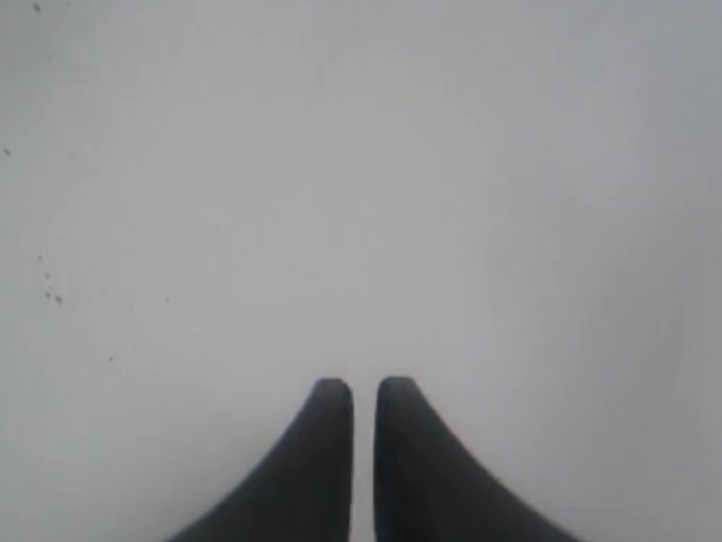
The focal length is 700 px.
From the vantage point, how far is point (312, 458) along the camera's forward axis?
0.086 m

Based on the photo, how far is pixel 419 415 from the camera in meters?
0.100

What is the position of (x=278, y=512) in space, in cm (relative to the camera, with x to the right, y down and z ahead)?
(-0.8, 2.5, 7.3)

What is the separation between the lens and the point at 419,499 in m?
0.078

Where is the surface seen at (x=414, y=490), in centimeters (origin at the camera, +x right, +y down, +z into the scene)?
(0.6, 2.5, 8.0)

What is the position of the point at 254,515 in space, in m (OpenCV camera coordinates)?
(-0.011, 0.025, 0.072)

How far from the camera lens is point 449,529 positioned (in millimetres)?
70

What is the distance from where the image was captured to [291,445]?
0.293 ft

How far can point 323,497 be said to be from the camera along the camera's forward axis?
7.8 cm

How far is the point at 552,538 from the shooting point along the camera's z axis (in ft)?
0.228

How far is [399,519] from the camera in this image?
2.83 inches

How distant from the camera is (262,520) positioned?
0.232 feet
